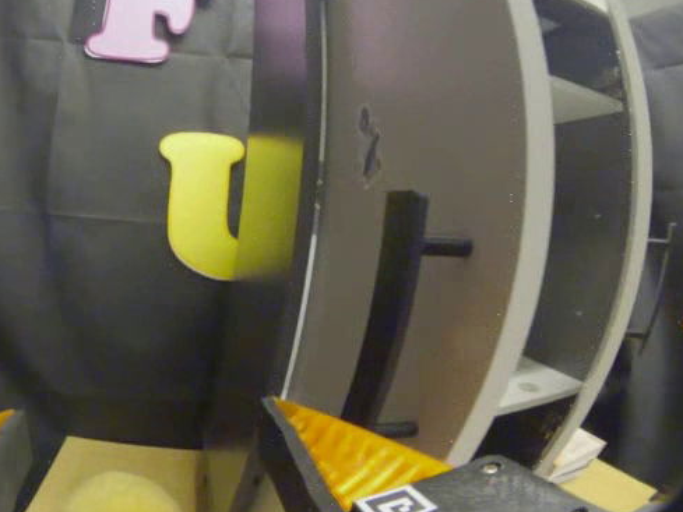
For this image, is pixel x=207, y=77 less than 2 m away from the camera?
Yes.
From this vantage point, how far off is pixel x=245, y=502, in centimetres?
47.1
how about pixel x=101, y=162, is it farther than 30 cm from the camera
Yes.
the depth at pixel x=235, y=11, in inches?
35.3
